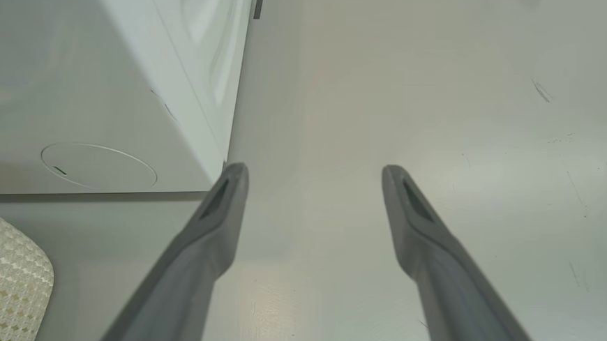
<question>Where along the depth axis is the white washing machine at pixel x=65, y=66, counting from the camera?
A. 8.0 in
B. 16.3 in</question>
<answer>A. 8.0 in</answer>
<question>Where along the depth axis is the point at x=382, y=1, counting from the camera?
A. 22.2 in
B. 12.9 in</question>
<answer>A. 22.2 in</answer>
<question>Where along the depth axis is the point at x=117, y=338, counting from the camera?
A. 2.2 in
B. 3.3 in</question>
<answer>A. 2.2 in</answer>
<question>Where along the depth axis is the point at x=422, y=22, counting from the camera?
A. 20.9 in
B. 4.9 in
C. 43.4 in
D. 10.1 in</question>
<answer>A. 20.9 in</answer>
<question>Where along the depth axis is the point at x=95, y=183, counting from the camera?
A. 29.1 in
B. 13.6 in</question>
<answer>B. 13.6 in</answer>
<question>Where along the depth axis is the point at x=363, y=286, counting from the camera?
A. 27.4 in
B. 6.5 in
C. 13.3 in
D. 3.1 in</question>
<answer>C. 13.3 in</answer>
